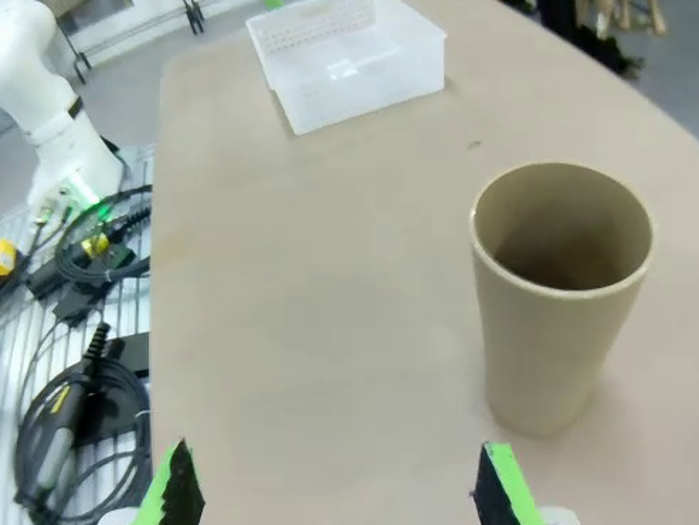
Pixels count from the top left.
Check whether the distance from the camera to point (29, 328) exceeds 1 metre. No
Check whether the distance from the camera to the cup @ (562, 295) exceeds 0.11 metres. Yes
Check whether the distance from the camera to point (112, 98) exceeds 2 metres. Yes
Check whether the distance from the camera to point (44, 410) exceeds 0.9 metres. No
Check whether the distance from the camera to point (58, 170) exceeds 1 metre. No
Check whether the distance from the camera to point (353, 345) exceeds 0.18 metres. Yes
